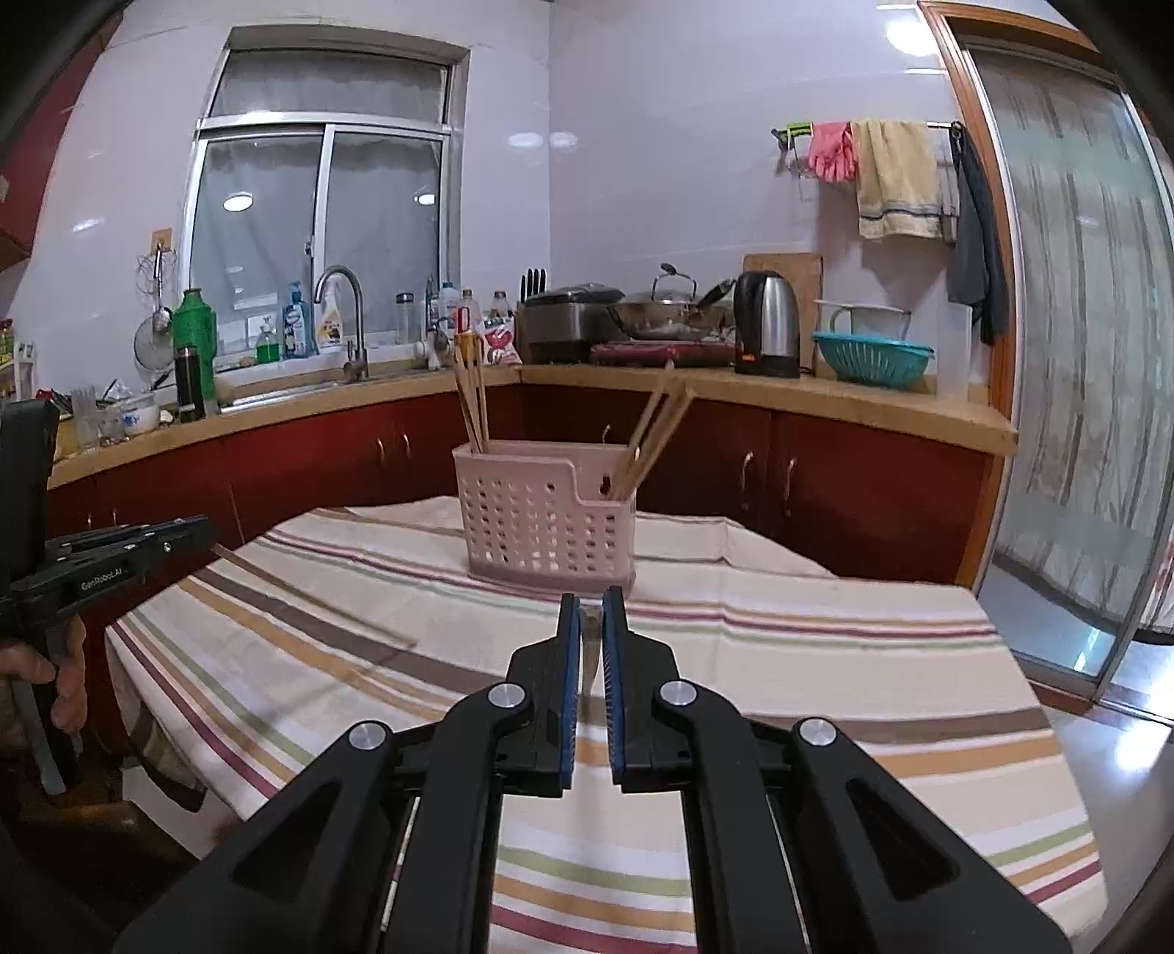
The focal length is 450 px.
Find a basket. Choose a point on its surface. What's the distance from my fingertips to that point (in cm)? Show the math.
Where the fingertips would meet: at (592, 618), depth: about 12.9 cm
Basket: at (540, 521), depth: about 44.3 cm
Forward = object depth - fingertip depth = 44.3 - 12.9 = 31.4 cm
Right of the fingertips: about -4.9 cm
Down from the fingertips: about -1.0 cm
Straight-line distance = sqrt(forward^2 + right^2 + down^2) = sqrt(31.4^2 + (-4.9)^2 + (-1.0)^2) = 31.8 cm
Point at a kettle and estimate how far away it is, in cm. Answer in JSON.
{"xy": [764, 296], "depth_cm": 80.7}
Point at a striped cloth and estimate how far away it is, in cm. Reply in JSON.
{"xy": [254, 677], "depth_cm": 30.3}
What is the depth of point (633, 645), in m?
0.092
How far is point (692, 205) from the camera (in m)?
1.266
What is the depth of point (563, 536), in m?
0.442
